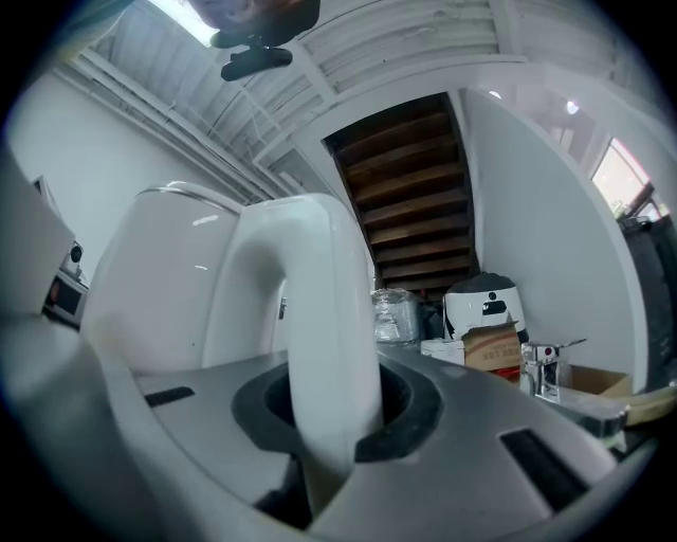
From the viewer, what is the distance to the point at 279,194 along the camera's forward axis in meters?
2.07

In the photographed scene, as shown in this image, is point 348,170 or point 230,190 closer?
point 348,170

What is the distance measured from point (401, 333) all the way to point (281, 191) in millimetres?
2262

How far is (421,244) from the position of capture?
6.199 ft

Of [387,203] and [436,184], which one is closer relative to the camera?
[436,184]

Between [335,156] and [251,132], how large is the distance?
106.5 cm

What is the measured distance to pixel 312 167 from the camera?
5.493ft

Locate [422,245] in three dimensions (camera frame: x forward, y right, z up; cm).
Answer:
(187.8, 103.5, 28.8)

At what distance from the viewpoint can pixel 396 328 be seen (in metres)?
1.16

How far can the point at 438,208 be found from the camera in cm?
151.5

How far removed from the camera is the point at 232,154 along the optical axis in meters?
1.61

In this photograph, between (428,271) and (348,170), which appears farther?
(428,271)

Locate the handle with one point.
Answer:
(317, 318)

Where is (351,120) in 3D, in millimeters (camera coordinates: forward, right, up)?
(1143, 102, 1339)

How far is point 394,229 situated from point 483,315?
1.37m

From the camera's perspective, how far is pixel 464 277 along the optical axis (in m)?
1.84

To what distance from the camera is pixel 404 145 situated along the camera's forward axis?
4.383 feet

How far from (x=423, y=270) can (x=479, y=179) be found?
4.195 ft
